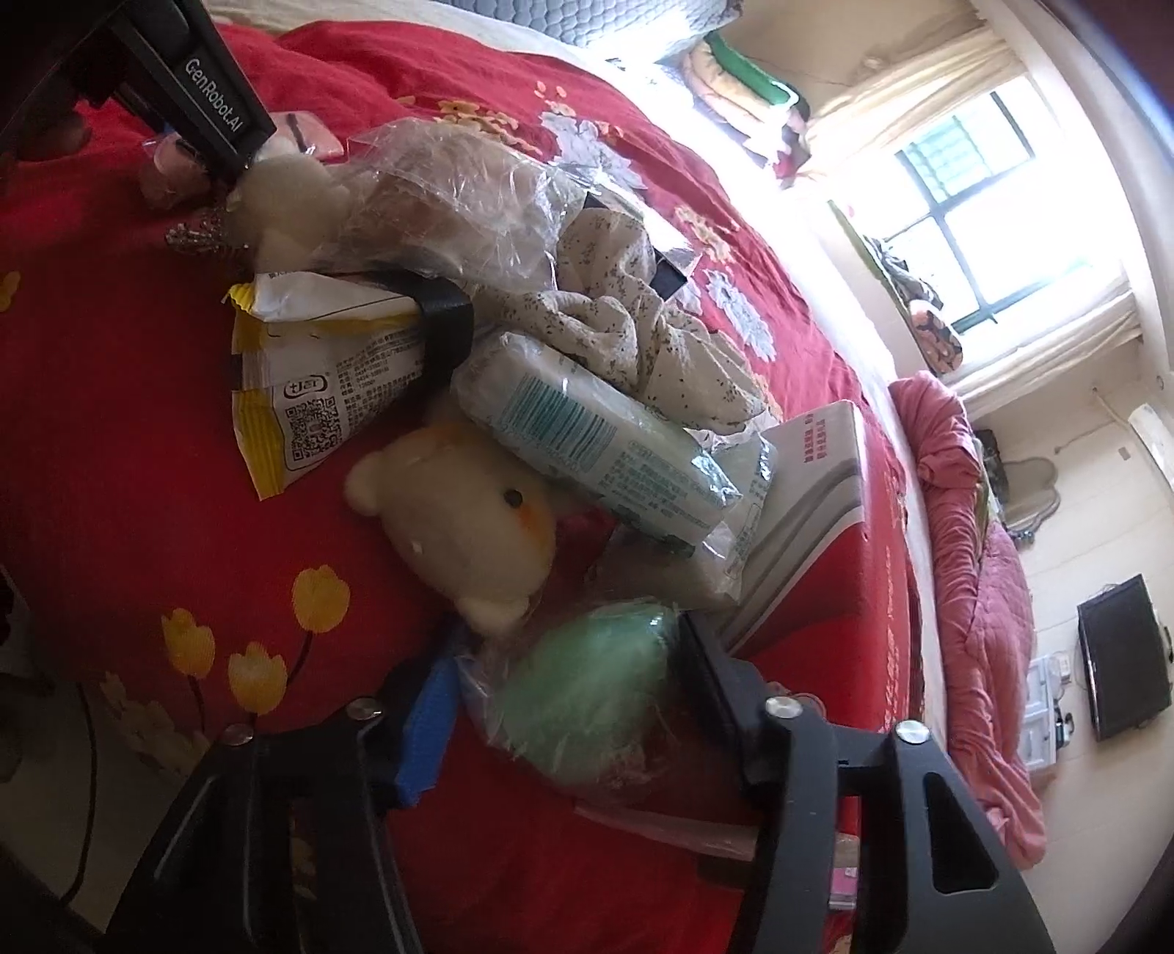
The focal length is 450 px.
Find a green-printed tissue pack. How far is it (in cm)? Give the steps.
Location: (588, 434)
Opposite edges: (574, 485), (627, 396)
Apparent size = sqrt((627 - 574)^2 + (485 - 396)^2) = 104 px
Actual size ≈ 2.5 cm
Distance = focal length * actual size / apparent size = 450 * 2.5 / 104 = 10.8 cm
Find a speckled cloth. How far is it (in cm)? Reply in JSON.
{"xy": [632, 309], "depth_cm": 11.8}
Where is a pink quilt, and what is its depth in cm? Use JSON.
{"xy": [962, 529], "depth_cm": 69.1}
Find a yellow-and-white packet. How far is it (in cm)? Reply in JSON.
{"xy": [323, 382], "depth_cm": 9.7}
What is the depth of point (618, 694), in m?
0.099
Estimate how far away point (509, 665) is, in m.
0.107
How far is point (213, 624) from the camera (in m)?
0.078
